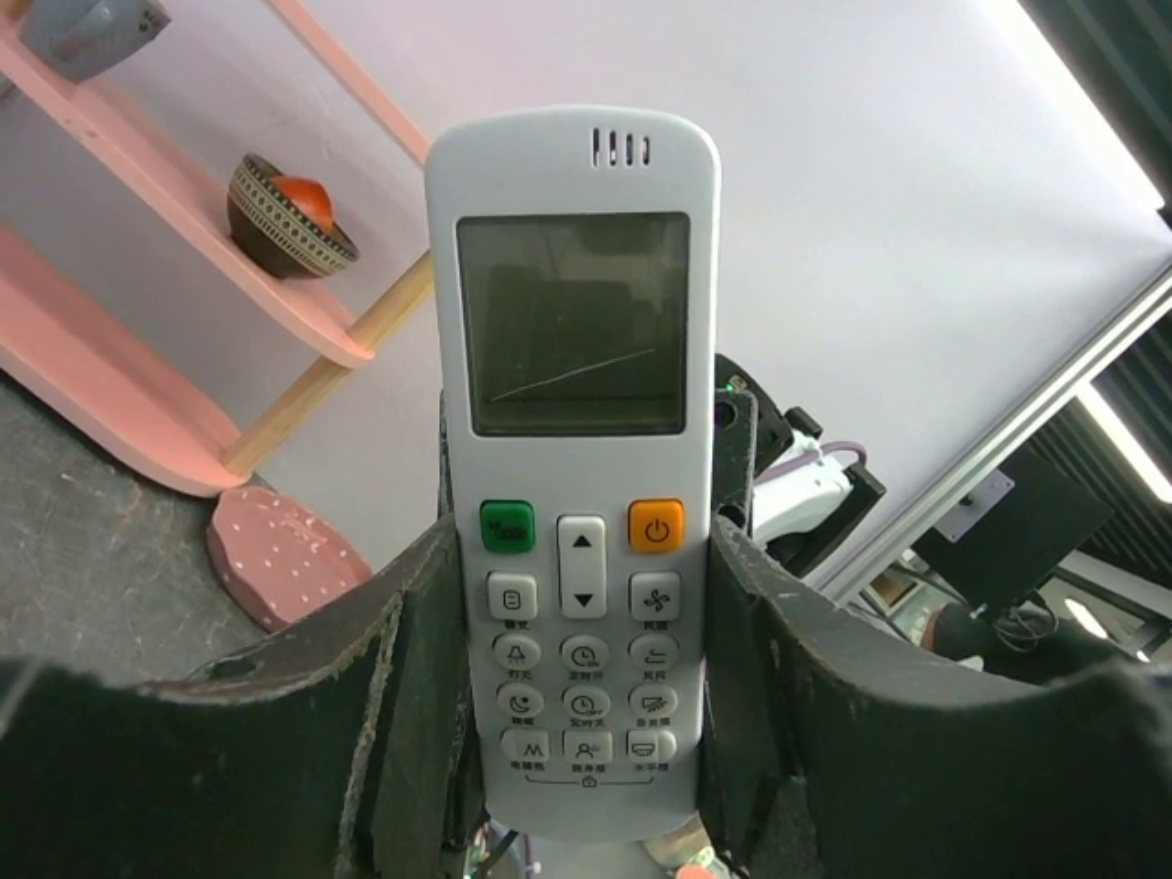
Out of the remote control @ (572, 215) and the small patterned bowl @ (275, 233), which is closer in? I'd say the remote control.
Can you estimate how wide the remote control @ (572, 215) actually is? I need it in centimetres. I'd put it at 4.5 centimetres.
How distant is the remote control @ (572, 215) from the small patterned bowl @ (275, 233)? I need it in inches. That's roughly 20.0 inches.
